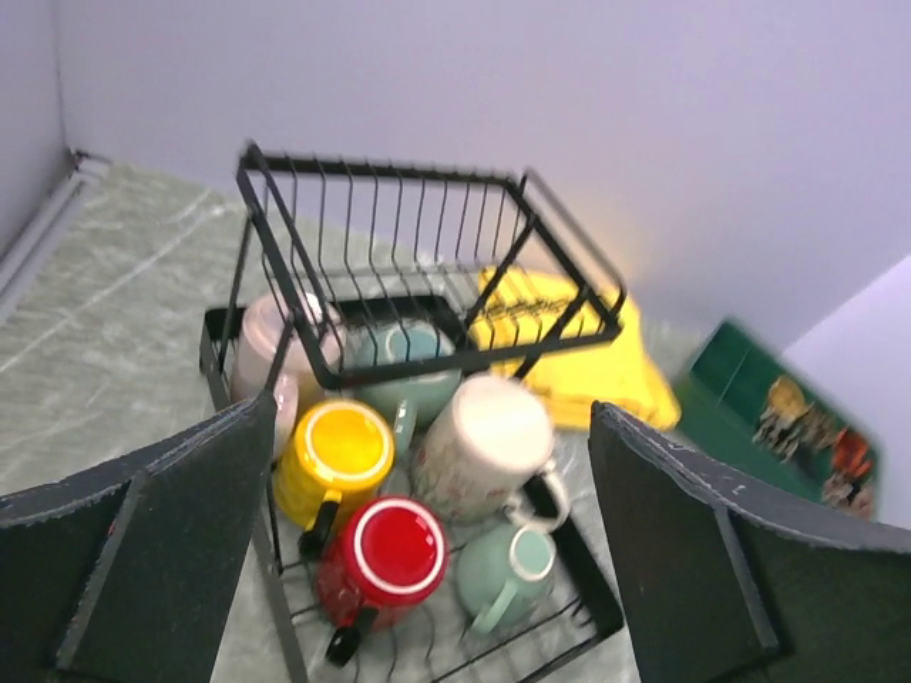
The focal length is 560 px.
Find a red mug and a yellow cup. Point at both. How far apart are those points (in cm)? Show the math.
Red mug: at (385, 565), depth ≈ 40.3 cm
Yellow cup: at (336, 458), depth ≈ 44.0 cm
Difference across the image ≈ 8.2 cm
Depth difference = 44.0 - 40.3 = 3.7 cm
Distance = sqrt(difference across the image^2 + depth difference^2) = sqrt(8.2^2 + 3.7^2) = 9.0 cm
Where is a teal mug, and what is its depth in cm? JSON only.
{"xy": [409, 404], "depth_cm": 52.1}
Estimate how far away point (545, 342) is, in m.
0.418
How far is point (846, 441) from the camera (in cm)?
84.1
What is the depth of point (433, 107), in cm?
67.7
